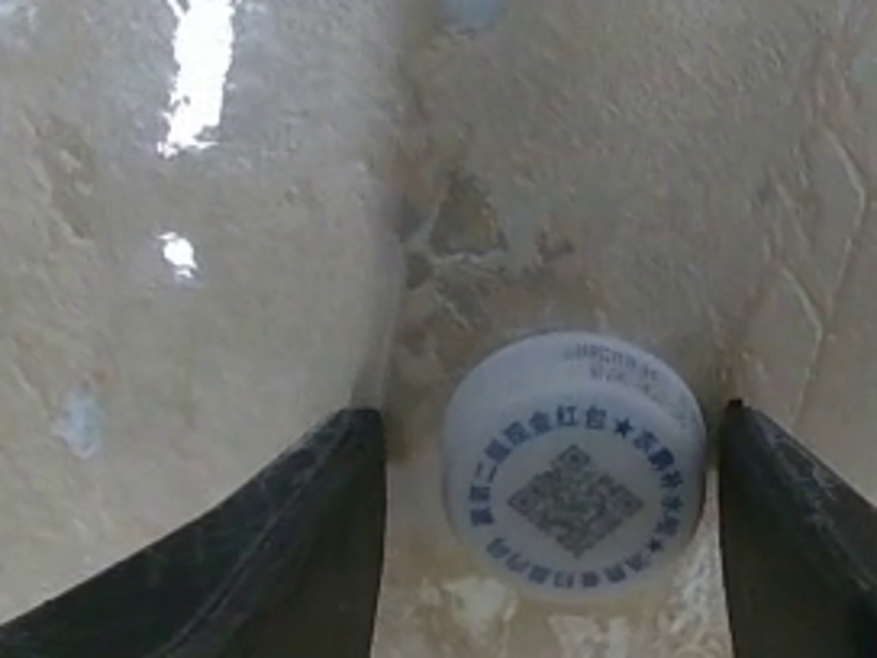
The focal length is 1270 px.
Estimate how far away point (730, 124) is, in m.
0.137
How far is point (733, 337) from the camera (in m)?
0.147
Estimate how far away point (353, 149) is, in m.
0.139
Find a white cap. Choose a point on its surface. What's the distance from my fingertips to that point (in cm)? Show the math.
Where the fingertips would meet: pixel (545, 437), depth ≈ 14.9 cm
White cap: pixel (572, 456), depth ≈ 14.1 cm
Forward = object depth - fingertip depth = 14.1 - 14.9 = -0.8 cm
Right of the fingertips ≈ 0.3 cm
Down from the fingertips ≈ 0.1 cm
Distance = √(forward² + right² + down²) = √((-0.8)² + 0.3² + 0.1²) = 0.9 cm
